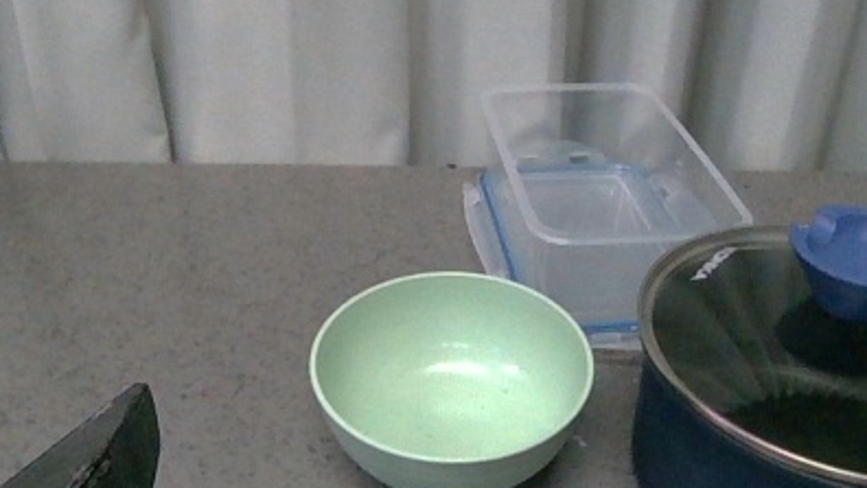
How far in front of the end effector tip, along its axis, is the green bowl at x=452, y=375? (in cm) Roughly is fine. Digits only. 29
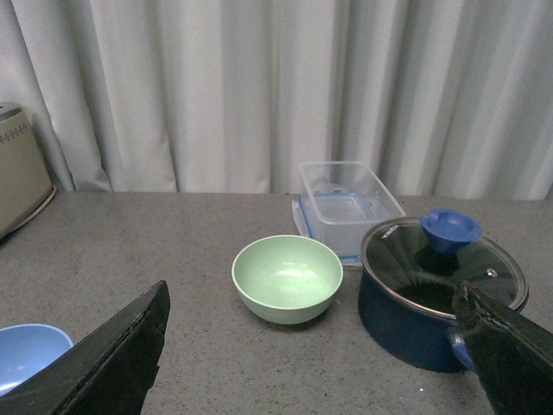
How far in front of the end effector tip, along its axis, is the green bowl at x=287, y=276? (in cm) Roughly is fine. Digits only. 29
